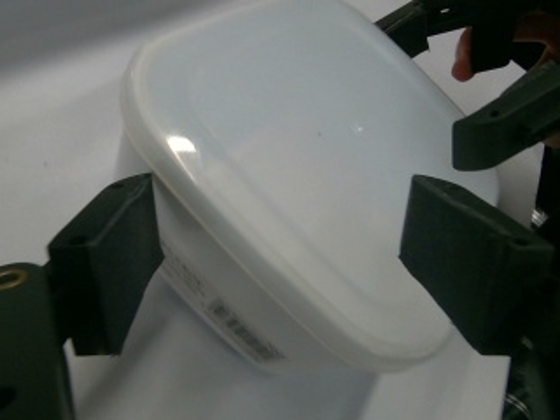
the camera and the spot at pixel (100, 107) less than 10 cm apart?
no
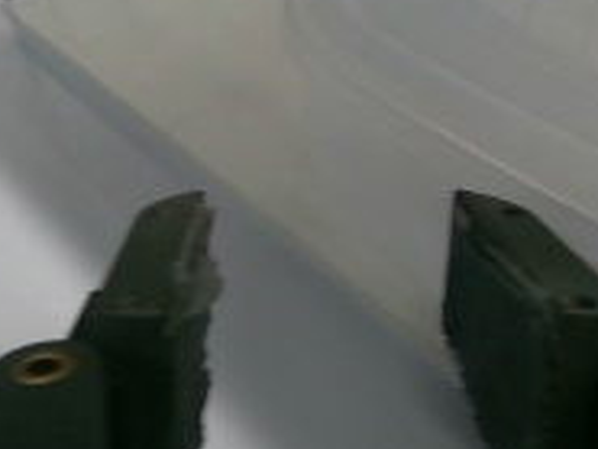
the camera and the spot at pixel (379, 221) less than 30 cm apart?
yes
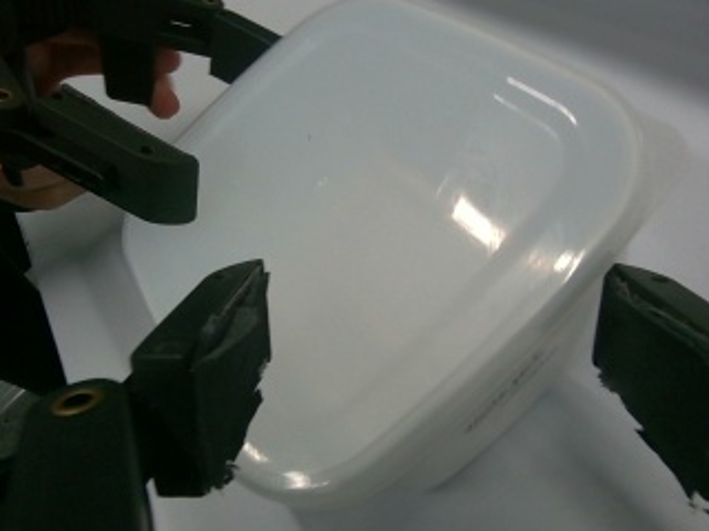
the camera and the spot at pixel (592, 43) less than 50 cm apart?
yes
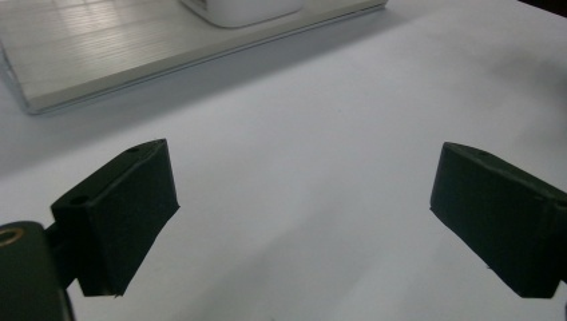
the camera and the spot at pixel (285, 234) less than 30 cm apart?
yes
